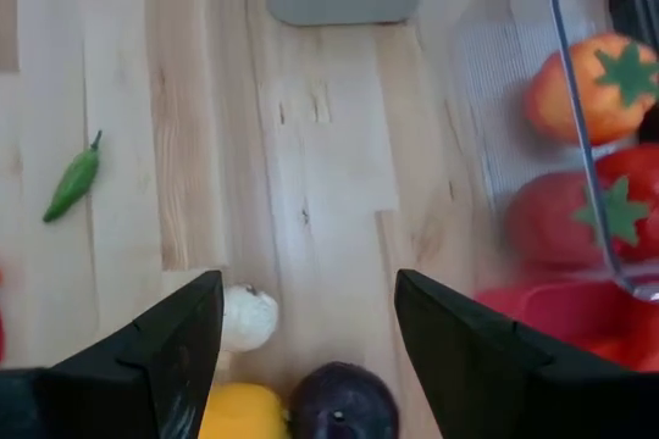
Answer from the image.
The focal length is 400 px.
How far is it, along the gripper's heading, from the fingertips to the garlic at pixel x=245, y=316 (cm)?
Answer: 10.4
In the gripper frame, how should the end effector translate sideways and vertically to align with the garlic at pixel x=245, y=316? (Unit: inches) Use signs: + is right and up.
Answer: [-1.0, -3.1]
